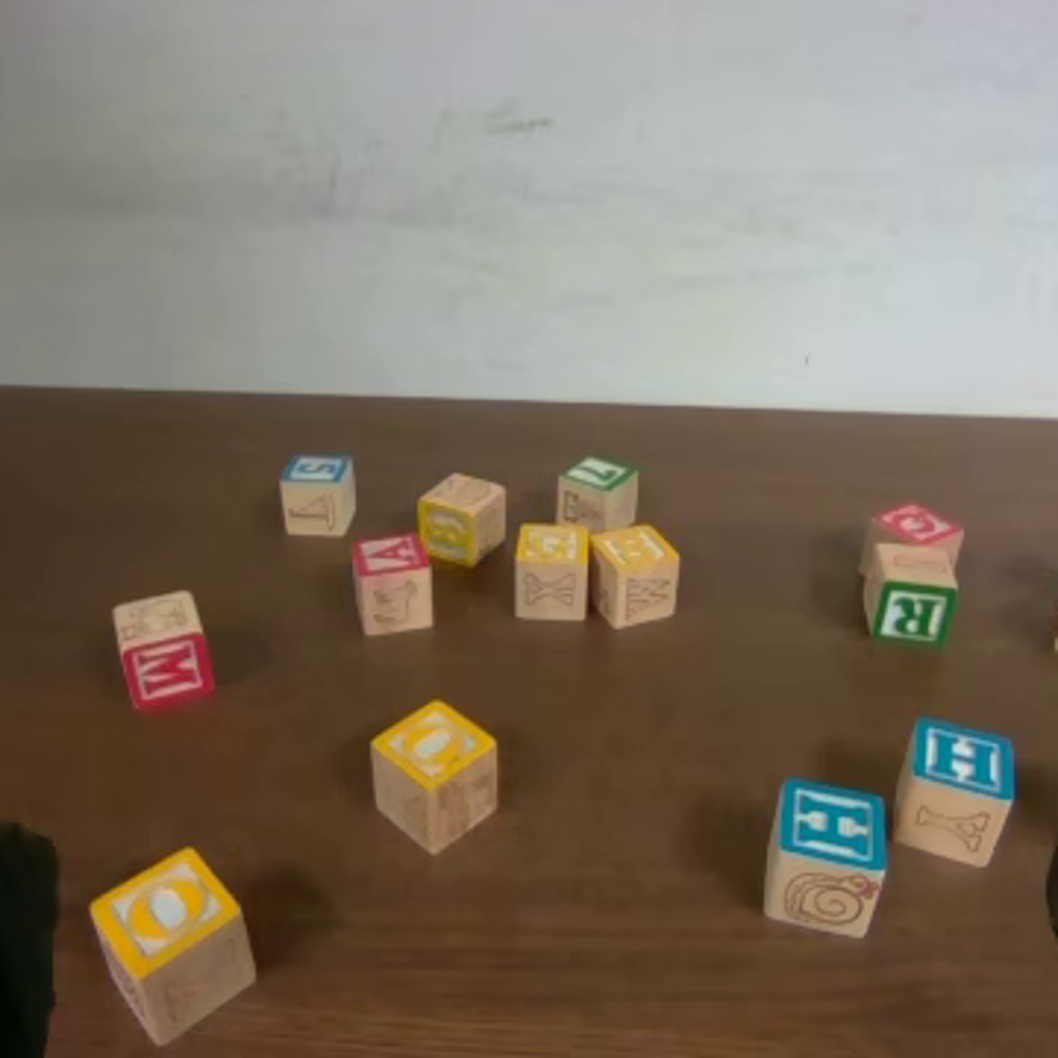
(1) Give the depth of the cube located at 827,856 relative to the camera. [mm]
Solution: 269 millimetres
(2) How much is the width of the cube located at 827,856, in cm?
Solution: 3 centimetres
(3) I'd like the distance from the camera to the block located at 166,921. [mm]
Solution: 248 millimetres
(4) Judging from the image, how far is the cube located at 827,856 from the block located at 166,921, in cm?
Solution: 18 centimetres
